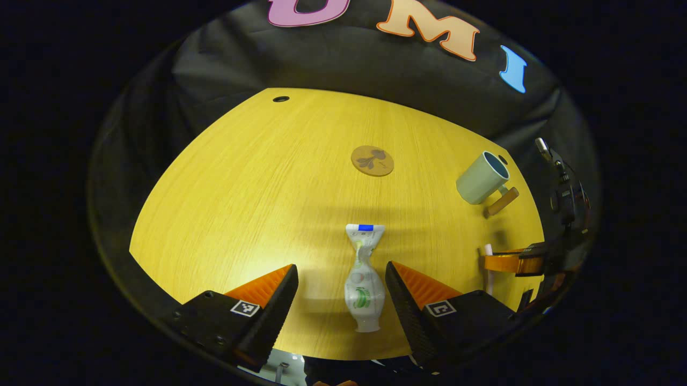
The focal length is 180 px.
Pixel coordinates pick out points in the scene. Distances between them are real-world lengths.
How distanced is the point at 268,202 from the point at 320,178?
9.2 cm

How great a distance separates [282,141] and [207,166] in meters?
0.161

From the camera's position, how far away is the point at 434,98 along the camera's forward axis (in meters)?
0.439

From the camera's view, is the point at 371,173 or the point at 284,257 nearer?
the point at 284,257

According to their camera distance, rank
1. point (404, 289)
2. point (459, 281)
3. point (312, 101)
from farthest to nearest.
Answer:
point (312, 101)
point (459, 281)
point (404, 289)

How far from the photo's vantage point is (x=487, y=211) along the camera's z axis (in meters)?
0.267

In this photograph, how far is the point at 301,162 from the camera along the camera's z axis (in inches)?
11.09

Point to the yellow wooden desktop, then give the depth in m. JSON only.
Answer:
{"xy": [257, 187], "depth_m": 0.243}

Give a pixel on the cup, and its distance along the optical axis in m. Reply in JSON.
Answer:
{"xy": [480, 178], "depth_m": 0.237}

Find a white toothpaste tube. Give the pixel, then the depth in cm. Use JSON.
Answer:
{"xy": [363, 279], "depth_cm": 16.3}

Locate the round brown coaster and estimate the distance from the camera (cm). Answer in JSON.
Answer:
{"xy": [372, 160], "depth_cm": 30.1}

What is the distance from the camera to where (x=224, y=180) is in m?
0.238

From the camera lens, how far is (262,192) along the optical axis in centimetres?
23.9

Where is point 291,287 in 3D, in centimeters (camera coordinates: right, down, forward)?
(-4.1, 7.9, 11.3)

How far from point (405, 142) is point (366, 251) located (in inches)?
11.71

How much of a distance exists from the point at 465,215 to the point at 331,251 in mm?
252

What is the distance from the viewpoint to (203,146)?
0.276m

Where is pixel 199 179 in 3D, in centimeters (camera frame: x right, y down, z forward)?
(-26.1, -3.7, 23.0)

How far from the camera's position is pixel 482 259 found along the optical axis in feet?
0.698

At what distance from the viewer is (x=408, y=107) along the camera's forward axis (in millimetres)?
492

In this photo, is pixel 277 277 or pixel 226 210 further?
pixel 226 210
